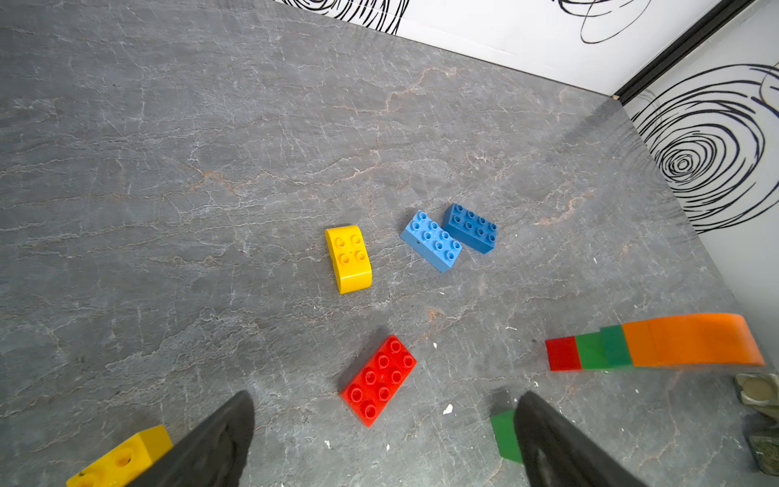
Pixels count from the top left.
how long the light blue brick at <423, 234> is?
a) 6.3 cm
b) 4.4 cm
a

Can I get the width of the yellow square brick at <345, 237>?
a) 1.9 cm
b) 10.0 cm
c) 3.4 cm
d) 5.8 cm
c

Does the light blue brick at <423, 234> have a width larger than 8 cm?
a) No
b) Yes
a

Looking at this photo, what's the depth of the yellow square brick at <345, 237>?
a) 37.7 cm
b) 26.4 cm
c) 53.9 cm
b

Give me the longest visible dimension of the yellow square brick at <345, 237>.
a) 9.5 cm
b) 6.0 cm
b

